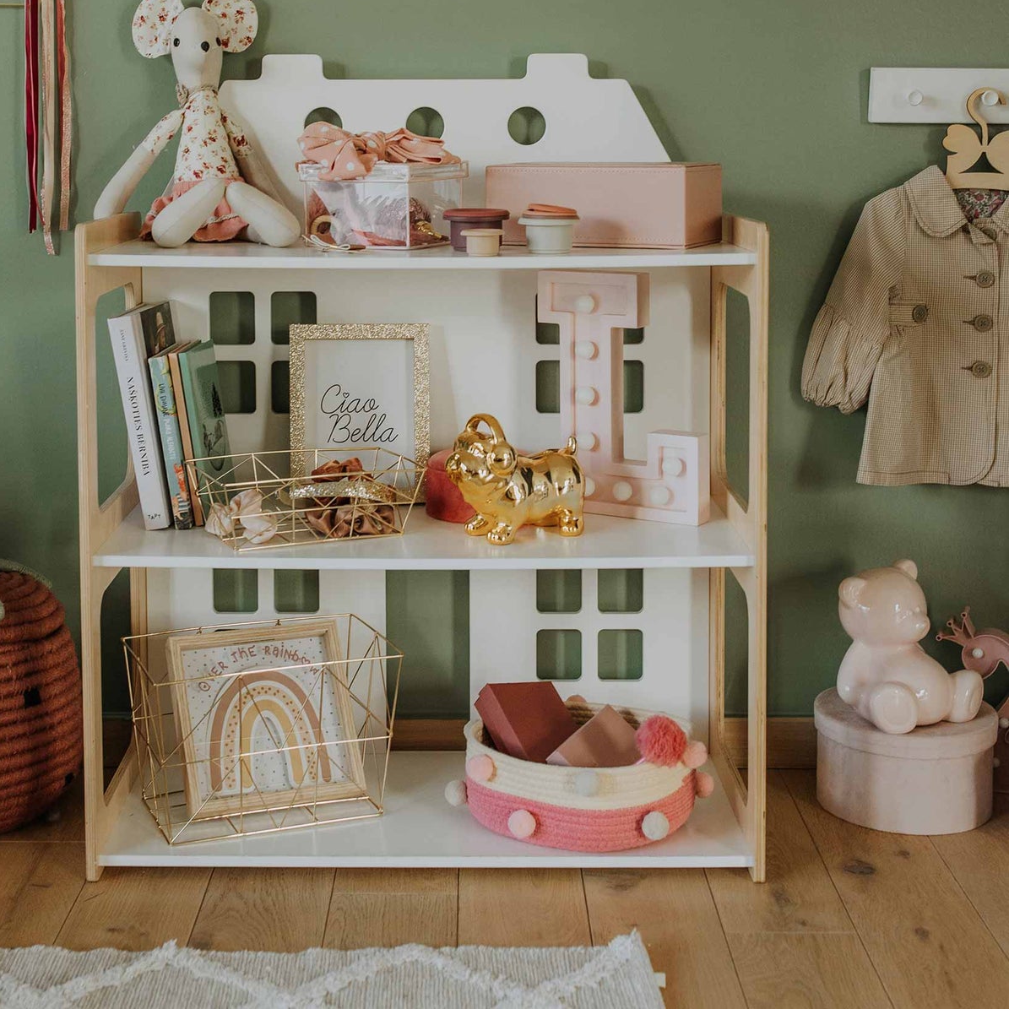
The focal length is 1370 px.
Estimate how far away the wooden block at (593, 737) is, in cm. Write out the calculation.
Opposite edges: (546, 758), (640, 758)
Real span ≈ 12.8 cm
Apparent span = 640 - 546 = 94 px
Distance = focal length × real span / apparent span = 1370 × 12.8 / 94 = 186.6 cm
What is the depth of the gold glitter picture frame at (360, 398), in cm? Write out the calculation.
Opposite edges: (401, 324), (401, 494)
Real span ≈ 24.7 cm
Apparent span = 494 - 324 = 170 px
Distance = focal length × real span / apparent span = 1370 × 24.7 / 170 = 199.1 cm
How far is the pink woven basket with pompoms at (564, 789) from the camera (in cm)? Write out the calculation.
Opposite edges: (464, 769), (713, 788)
Real span ≈ 32.3 cm
Apparent span = √((713 - 464)² + (788 - 769)²) = 250 px
Distance = focal length × real span / apparent span = 1370 × 32.3 / 250 = 177.0 cm
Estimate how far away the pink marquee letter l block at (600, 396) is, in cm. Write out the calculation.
Opposite edges: (582, 271), (664, 522)
Real span ≈ 37.2 cm
Apparent span = √((664 - 582)² + (522 - 271)²) = 264 px
Distance = focal length × real span / apparent span = 1370 × 37.2 / 264 = 193.0 cm
